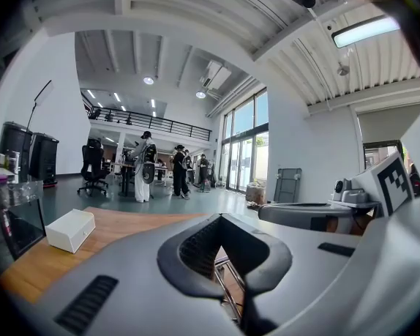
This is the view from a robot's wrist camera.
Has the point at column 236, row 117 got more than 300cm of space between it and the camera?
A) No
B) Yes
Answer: B) Yes
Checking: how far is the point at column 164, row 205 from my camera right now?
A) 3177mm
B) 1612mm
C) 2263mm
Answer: C) 2263mm
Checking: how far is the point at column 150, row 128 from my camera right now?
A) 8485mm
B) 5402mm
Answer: B) 5402mm
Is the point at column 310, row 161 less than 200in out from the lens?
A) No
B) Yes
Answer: B) Yes
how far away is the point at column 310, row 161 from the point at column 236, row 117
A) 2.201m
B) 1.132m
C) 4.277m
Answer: C) 4.277m
